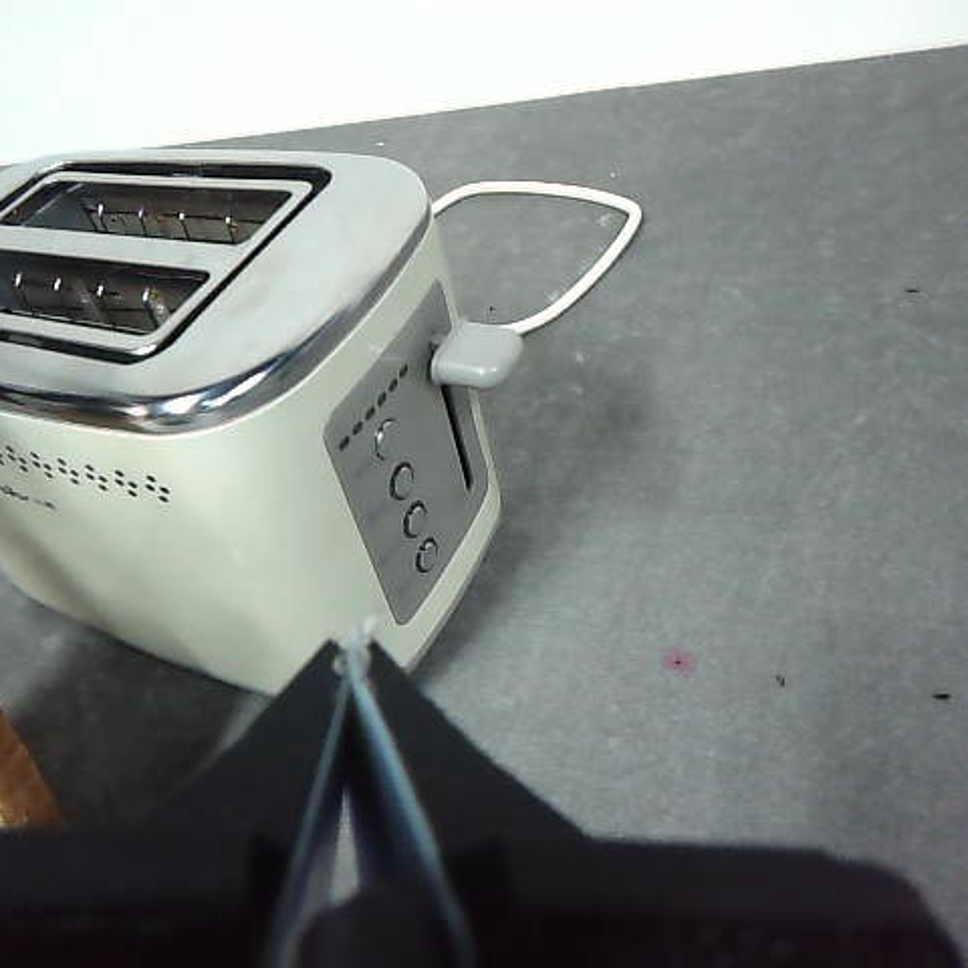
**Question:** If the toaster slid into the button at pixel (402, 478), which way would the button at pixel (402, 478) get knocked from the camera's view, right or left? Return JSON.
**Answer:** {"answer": "right"}

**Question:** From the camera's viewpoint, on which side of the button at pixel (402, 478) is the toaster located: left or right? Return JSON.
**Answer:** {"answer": "left"}

